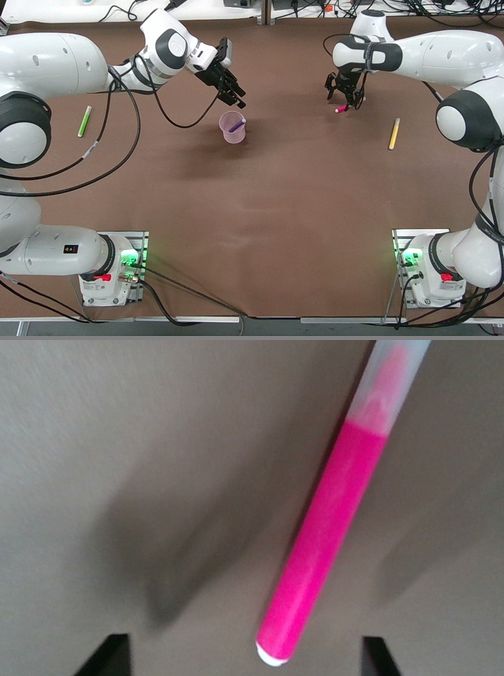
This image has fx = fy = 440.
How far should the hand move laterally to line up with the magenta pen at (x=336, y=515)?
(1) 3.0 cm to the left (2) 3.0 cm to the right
(2)

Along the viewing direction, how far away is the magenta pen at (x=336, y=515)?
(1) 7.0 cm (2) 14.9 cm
(2)

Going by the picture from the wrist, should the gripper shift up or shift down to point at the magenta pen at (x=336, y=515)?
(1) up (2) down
(1)

